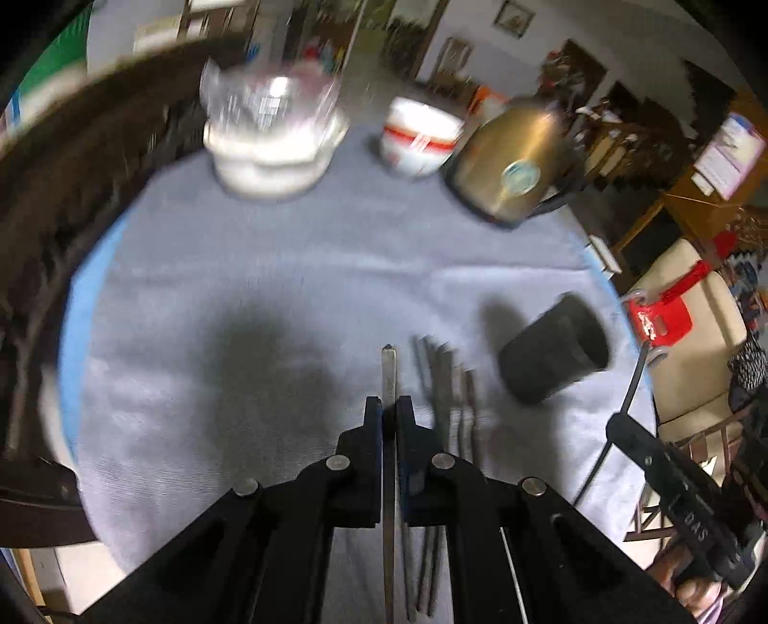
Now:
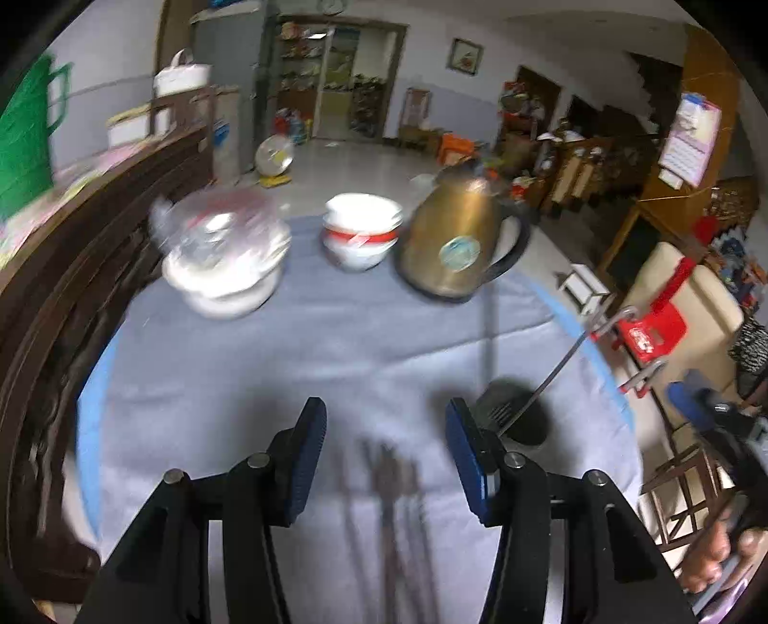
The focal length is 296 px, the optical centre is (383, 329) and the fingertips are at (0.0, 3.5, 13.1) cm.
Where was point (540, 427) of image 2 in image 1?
[606, 351]
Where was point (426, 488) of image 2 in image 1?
[480, 404]
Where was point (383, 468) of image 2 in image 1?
[438, 374]
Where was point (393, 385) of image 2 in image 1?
[447, 289]
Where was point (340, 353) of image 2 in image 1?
[392, 248]
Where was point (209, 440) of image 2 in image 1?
[227, 329]
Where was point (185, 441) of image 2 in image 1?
[198, 330]
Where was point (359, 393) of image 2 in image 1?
[412, 291]
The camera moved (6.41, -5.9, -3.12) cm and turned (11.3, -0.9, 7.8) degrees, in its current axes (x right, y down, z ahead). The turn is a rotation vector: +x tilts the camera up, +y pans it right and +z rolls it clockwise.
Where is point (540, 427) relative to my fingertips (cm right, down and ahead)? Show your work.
In image 1: (606, 351)
Lens distortion: too large to triangulate
Depth ≈ 24.6 cm
Right of the camera ≈ 15.2 cm
Down from the camera ≈ 9.5 cm
Offset = (right, down, depth) - fingertips = (15.2, 9.5, 24.6) - (0.0, 3.5, 13.1) = (15.2, 6.0, 11.5) cm
Between the fingers? no
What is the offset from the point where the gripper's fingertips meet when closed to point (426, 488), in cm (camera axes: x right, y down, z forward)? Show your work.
In image 1: (480, 404)
Lens distortion: noticeable, but triangulation still works here
Without the rotation = (480, 404) rotated by (-11.3, 0.9, -7.8) degrees = (506, 455)
Parallax in x = 506 - 426 = 80 px
Pixels from centre = 506 - 383 = 123 px
Depth = (focal length · move right - pixels from centre · move ahead) / parallax = (296 · 6.41 - 123 · (-3.12)) / 80 = (1897.36 - (-383.76)) / 80 = 2281.12 / 80 = 28.5 cm
Right of the camera ≈ 4.7 cm
Down from the camera ≈ 17.2 cm
Offset = (right, down, depth) - fingertips = (4.7, 17.2, 28.5) - (0.0, 3.5, 13.1) = (4.7, 13.7, 15.4) cm
Between the fingers? no
